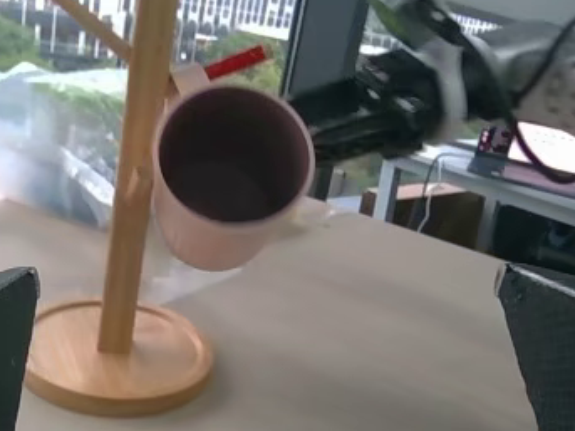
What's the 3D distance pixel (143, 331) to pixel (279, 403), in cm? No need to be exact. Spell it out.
ten centimetres

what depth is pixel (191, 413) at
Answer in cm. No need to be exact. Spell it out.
thirty-seven centimetres

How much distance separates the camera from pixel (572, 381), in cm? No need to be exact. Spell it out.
nine centimetres

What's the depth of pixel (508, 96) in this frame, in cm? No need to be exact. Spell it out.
forty-one centimetres

